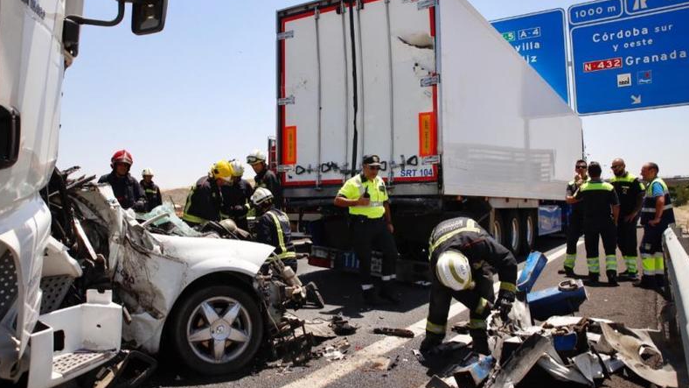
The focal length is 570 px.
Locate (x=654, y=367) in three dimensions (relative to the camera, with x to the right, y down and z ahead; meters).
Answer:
(2.19, 1.22, 4.05)

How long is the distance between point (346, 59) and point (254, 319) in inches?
178

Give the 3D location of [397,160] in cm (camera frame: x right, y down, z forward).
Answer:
(67, -42, 729)

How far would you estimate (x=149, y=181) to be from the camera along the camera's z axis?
9.34 m

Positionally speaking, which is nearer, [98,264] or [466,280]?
[98,264]

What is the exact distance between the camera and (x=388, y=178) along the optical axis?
7.35m

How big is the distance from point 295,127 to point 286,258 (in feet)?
9.98

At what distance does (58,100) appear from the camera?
2.65 meters

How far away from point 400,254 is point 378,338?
3.27 meters

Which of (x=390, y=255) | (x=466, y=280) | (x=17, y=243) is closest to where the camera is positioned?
(x=17, y=243)

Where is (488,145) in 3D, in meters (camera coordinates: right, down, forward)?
(2.18, -0.73, 8.73)

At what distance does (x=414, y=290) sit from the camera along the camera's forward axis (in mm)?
7261

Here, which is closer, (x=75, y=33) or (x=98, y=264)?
(x=75, y=33)

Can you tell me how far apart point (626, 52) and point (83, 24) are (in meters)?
15.8

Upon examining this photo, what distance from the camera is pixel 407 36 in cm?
714

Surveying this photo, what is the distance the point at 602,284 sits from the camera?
7790mm

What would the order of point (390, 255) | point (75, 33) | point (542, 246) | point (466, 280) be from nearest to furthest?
point (75, 33) < point (466, 280) < point (390, 255) < point (542, 246)

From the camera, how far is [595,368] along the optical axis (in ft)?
12.3

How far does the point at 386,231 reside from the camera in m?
6.68

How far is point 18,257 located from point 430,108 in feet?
18.2

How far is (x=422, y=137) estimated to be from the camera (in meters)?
7.11

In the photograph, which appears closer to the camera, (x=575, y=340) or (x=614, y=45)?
(x=575, y=340)

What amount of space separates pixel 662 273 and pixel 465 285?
4781 millimetres
